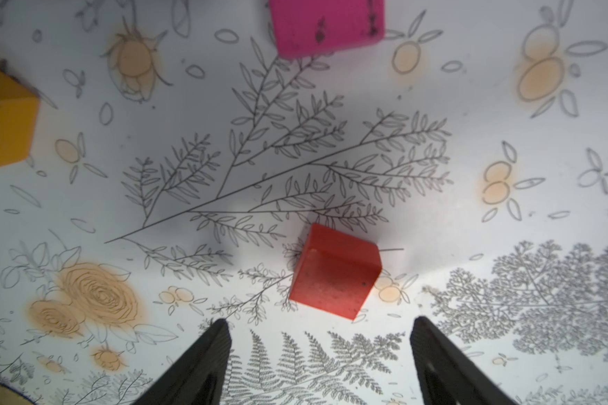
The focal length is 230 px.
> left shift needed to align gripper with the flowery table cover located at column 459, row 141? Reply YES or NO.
NO
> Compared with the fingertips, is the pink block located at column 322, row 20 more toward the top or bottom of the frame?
top
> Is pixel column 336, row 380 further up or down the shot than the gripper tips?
down
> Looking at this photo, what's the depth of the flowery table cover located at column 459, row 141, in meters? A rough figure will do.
0.08 m
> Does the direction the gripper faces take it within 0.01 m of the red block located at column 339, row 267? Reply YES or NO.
NO
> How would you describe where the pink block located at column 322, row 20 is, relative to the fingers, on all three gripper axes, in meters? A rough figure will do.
0.00 m right / 0.10 m up / 0.01 m forward
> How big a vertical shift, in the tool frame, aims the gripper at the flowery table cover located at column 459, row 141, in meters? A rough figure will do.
0.07 m up
